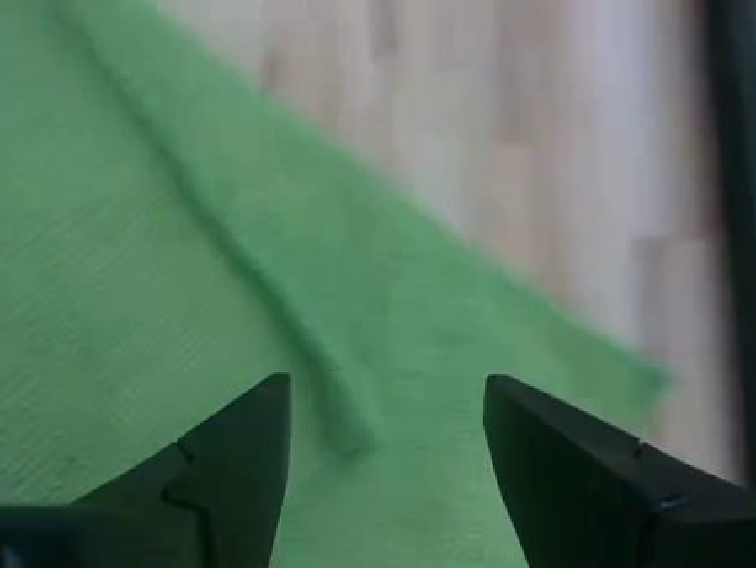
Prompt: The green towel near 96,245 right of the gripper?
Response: nope

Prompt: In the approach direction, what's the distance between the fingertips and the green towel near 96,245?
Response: 3.1 cm

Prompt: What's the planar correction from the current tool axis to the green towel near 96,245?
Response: 6.8 cm left and 2.2 cm up

